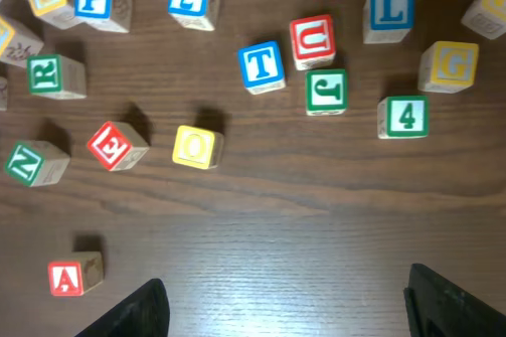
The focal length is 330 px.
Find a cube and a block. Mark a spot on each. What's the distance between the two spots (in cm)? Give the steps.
Cube: pixel (402, 111), depth ~ 23.9 cm
Block: pixel (118, 146), depth ~ 26.2 cm
Difference across the image ~ 22.2 cm
Depth difference = 26.2 - 23.9 = 2.3 cm
Total distance = sqrt(difference across the image**2 + depth difference**2) = sqrt(22.2**2 + 2.3**2) = 22.3 cm
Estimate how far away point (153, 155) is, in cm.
29.2
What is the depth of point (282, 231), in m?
0.286
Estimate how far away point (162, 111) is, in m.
0.288
